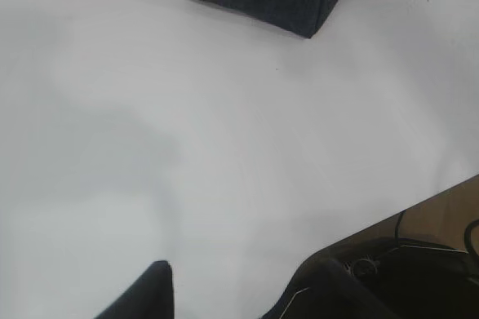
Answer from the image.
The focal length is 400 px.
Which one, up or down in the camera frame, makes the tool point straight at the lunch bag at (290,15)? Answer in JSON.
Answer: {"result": "up"}
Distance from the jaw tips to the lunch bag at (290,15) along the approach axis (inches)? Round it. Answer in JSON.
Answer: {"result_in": 10}
